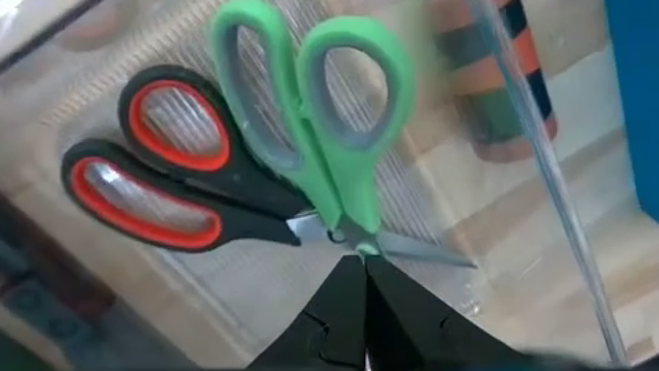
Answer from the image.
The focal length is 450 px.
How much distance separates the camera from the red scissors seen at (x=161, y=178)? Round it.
Approximately 18 cm.
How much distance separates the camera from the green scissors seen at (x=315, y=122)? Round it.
Approximately 16 cm.
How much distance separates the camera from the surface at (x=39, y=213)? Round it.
Approximately 19 cm.
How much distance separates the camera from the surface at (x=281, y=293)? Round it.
Approximately 23 cm.
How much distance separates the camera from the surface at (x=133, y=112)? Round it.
Approximately 17 cm.
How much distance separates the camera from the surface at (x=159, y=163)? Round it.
Approximately 18 cm.
